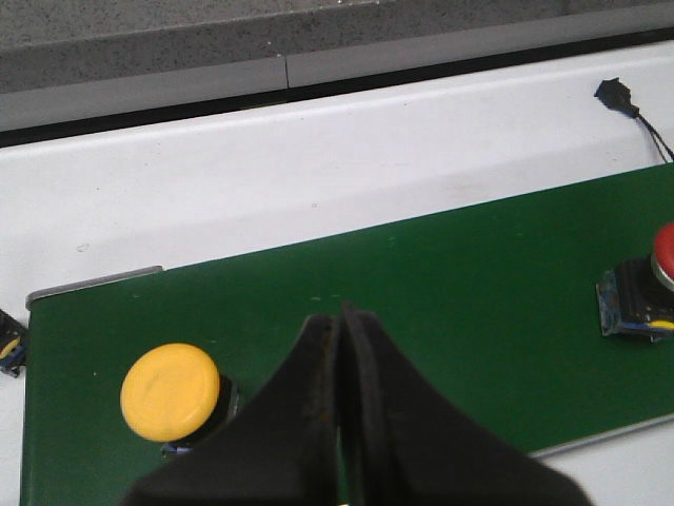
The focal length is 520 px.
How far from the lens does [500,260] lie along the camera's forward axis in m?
0.311

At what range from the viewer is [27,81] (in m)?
0.396

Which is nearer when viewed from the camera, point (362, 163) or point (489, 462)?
point (489, 462)

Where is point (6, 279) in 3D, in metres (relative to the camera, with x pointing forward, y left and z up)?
(0.378, 0.240, -0.036)

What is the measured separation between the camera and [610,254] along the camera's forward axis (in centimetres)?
31.3

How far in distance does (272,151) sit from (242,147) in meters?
0.026

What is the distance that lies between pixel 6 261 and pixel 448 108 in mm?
376

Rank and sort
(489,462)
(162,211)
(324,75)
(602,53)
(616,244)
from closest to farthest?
(489,462), (616,244), (162,211), (324,75), (602,53)

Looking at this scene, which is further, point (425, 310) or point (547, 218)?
point (547, 218)

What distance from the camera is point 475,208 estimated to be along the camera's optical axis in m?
0.329

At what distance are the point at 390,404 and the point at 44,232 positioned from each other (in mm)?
396

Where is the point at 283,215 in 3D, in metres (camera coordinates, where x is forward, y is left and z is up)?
(0.405, 0.043, 0.011)

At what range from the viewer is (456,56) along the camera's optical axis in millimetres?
477

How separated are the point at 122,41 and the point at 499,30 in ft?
1.025

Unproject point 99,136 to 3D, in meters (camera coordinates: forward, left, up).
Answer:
(0.447, 0.205, 0.080)

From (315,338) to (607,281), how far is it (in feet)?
0.783

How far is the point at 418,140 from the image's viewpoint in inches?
17.47

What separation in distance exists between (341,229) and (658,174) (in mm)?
218

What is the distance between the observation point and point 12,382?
0.343 metres

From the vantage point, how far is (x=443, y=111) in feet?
1.511

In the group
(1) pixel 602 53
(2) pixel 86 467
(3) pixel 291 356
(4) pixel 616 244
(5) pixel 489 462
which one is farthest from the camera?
(1) pixel 602 53

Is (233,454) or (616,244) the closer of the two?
(233,454)

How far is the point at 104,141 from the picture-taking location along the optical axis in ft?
1.455
